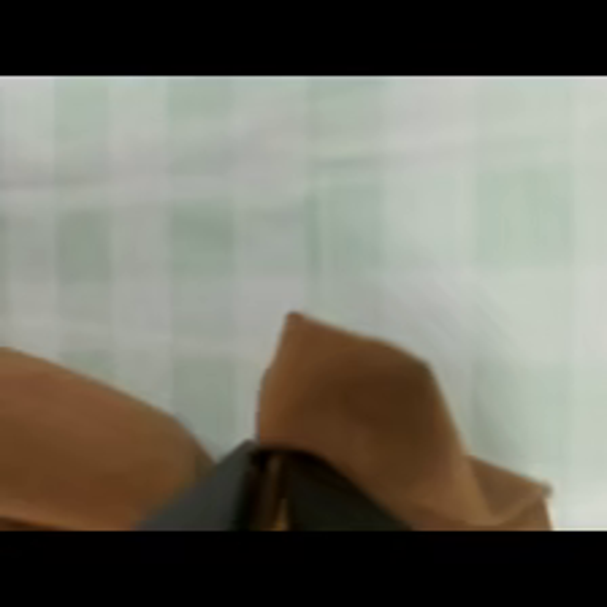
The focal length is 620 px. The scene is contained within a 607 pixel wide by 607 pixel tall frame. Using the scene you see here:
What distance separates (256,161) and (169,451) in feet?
0.526

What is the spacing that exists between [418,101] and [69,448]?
245 millimetres

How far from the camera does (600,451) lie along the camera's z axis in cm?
27.2

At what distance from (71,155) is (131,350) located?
0.409 ft

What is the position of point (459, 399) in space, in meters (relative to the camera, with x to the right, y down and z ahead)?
(0.093, 0.030, 0.295)

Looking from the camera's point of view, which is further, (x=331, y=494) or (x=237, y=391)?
(x=237, y=391)

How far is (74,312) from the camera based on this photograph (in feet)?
1.255

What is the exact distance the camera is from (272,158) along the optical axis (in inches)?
12.73

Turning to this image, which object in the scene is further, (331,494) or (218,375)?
(218,375)

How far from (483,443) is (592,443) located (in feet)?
0.147

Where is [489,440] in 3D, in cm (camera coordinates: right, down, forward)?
(10.5, 4.8, 29.1)

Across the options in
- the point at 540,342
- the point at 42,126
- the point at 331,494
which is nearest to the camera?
the point at 331,494

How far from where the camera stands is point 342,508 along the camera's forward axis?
0.141 m

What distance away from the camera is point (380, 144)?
0.985ft

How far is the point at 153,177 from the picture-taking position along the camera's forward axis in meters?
0.354

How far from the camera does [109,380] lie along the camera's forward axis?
1.226 ft

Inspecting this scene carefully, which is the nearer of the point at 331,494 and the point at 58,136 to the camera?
the point at 331,494

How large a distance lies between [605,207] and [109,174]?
10.23 inches

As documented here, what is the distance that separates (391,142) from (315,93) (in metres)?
0.048

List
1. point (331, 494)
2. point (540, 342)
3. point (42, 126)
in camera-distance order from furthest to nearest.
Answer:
1. point (42, 126)
2. point (540, 342)
3. point (331, 494)

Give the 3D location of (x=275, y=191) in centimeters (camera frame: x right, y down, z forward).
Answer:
(0.6, -7.6, 32.4)

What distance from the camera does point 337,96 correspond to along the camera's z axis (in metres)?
0.307

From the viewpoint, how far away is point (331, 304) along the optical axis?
12.48 inches
